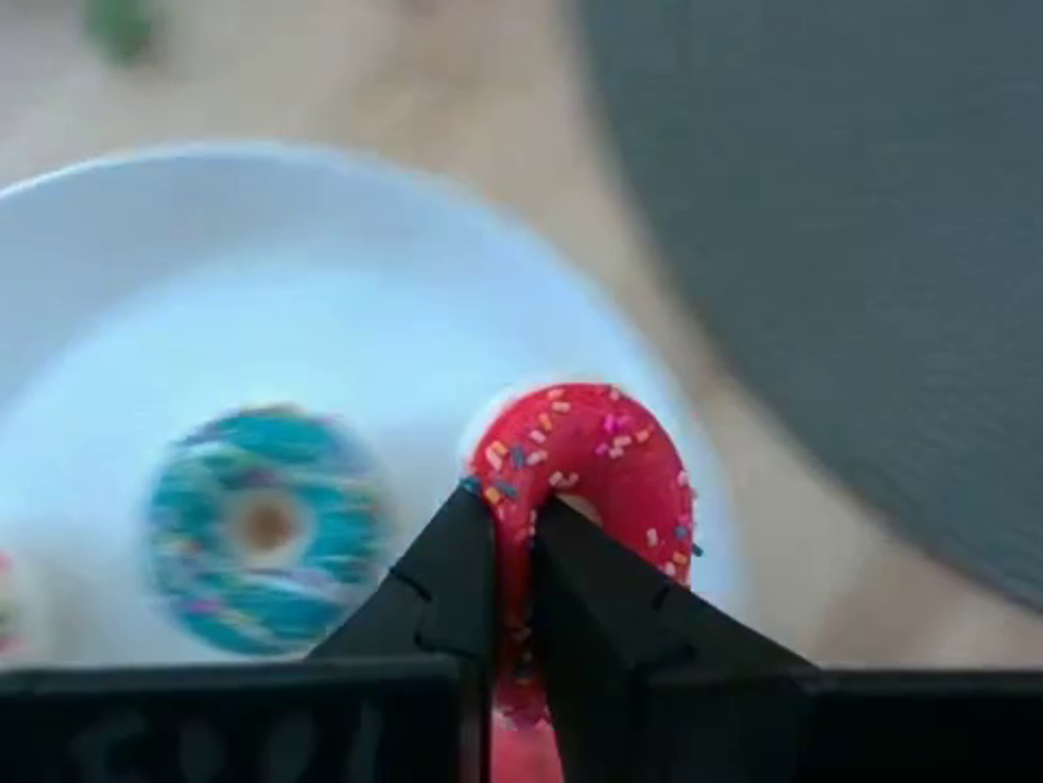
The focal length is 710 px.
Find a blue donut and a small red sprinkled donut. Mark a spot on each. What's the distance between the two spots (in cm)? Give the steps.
Blue donut: at (266, 518), depth: about 14.9 cm
Small red sprinkled donut: at (574, 442), depth: about 9.8 cm
Difference in the image plane: about 6.0 cm
Depth difference = 14.9 - 9.8 = 5.1 cm
Straight-line distance = sqrt(difference in the image plane^2 + depth difference^2) = sqrt(6.0^2 + 5.1^2) = 7.9 cm
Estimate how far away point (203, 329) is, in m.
0.164
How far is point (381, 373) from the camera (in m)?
0.168
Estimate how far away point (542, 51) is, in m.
0.211
